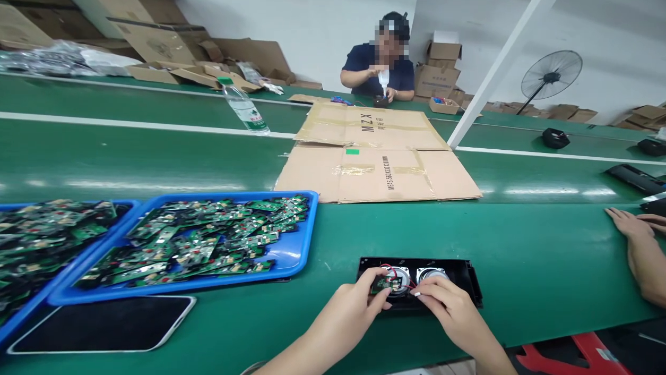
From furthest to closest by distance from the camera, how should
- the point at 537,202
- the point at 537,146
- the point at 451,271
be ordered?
the point at 537,146 > the point at 537,202 > the point at 451,271

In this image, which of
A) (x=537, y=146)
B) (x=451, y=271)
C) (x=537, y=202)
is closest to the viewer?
(x=451, y=271)

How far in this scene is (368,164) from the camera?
1.982 feet

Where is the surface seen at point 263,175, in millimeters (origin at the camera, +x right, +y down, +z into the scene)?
(-204, -52, 675)

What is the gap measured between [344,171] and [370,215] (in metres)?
0.221

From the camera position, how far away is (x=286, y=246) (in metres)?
0.439

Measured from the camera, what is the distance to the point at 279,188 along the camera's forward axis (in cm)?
57.2

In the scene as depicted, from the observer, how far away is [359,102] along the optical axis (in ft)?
3.381

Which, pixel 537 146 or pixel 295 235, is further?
pixel 537 146

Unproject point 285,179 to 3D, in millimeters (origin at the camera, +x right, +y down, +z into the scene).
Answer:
(-126, -33, 596)

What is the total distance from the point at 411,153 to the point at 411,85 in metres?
1.037

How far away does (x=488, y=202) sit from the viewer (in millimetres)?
438

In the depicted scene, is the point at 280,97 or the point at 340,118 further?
the point at 280,97

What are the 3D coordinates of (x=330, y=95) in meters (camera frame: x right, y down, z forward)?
(-0.013, -0.844, 1.265)

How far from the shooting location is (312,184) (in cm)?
56.7

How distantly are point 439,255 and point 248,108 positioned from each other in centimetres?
85.0

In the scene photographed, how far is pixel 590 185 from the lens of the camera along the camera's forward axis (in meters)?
0.401

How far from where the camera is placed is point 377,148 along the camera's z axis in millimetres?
668

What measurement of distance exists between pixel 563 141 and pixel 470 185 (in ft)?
3.193

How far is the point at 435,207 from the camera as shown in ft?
1.463

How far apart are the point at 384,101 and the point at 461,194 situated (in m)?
0.899

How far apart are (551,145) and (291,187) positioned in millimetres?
1438

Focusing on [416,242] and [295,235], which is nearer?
[416,242]
